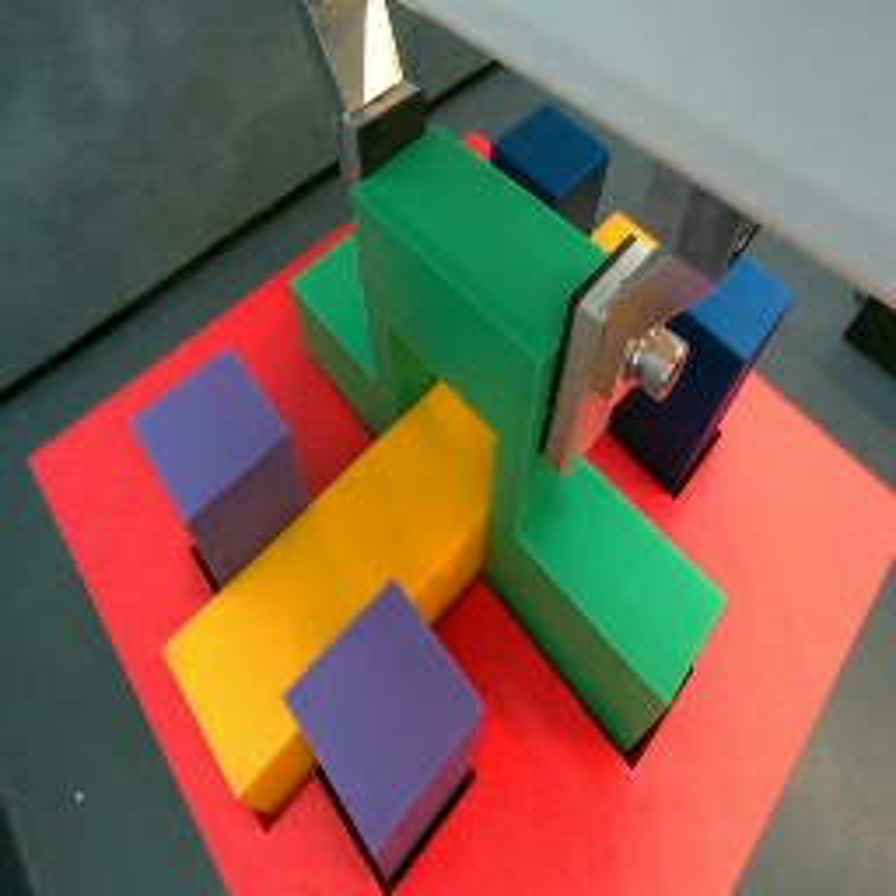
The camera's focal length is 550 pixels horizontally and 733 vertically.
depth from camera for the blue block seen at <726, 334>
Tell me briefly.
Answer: 15.6cm or so.
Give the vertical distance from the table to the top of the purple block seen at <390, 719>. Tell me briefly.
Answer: Its top is 11.0cm up.
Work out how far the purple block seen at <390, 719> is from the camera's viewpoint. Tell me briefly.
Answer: Looks like 10.9cm.
